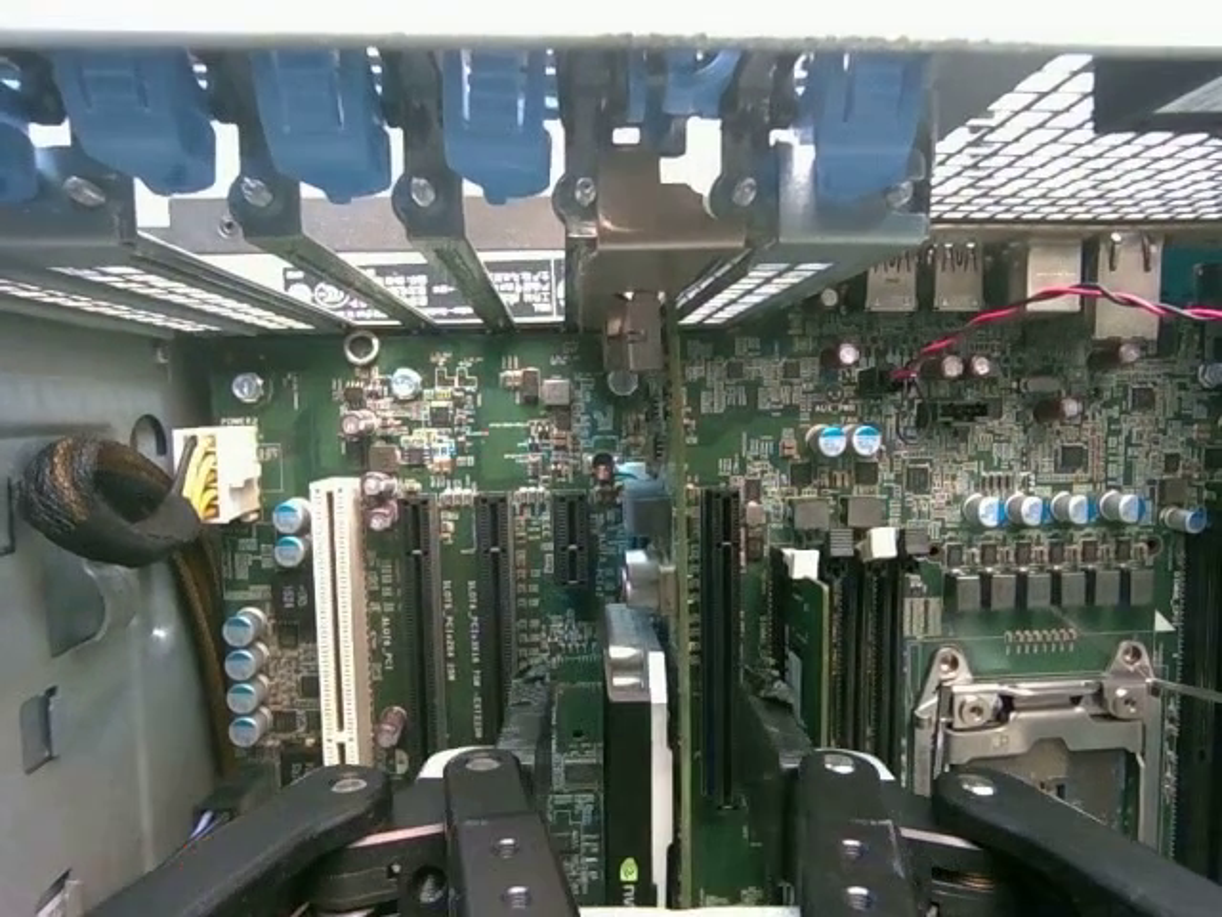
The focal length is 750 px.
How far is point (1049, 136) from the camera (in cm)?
11.7
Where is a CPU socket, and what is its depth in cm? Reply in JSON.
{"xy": [1039, 698], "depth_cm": 21.5}
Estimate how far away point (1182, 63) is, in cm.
6.8
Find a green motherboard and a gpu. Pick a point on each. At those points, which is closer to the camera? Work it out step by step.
Green motherboard: at (478, 423), depth ≈ 20.4 cm
Gpu: at (638, 755), depth ≈ 14.0 cm
Comparison: 14.0 < 20.4
Closer: gpu
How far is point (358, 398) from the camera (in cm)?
20.1
